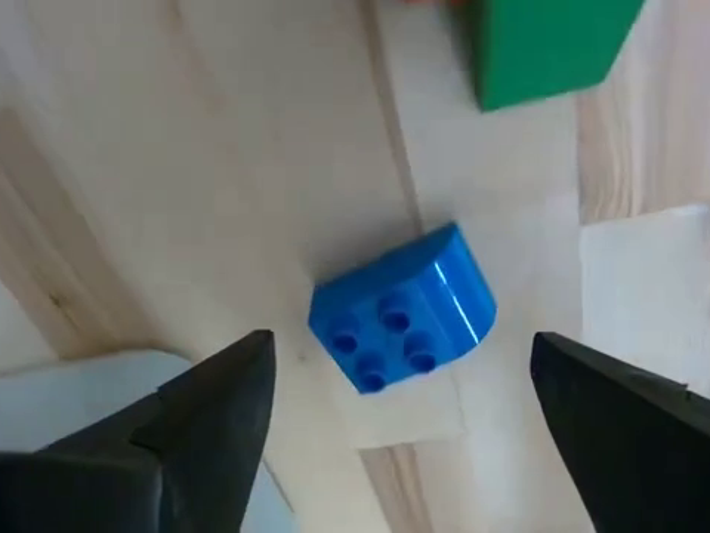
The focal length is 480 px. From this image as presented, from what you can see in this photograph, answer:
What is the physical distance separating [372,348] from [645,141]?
0.091m

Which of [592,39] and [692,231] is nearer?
[592,39]

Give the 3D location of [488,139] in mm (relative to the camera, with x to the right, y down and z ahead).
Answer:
(35, -33, 124)

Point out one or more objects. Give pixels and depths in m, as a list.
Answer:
- green block (545, 48): 0.098 m
- small blue block (404, 310): 0.128 m

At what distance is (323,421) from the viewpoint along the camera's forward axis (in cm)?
18.2

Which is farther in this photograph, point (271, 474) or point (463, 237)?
point (271, 474)

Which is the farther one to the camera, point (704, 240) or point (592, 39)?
point (704, 240)

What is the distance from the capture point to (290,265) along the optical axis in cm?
14.7

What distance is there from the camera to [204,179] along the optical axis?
0.438ft

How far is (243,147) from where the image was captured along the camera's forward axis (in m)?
0.128

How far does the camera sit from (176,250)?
0.479 ft

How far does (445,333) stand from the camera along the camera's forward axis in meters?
0.131

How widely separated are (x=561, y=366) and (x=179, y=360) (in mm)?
126

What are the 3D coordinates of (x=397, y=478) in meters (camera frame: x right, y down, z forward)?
(0.018, 0.088, 0.199)

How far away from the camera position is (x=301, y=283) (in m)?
0.150

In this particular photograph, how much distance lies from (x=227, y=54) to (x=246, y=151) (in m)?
0.024

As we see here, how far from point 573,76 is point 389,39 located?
1.69 inches

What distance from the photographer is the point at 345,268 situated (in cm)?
14.6
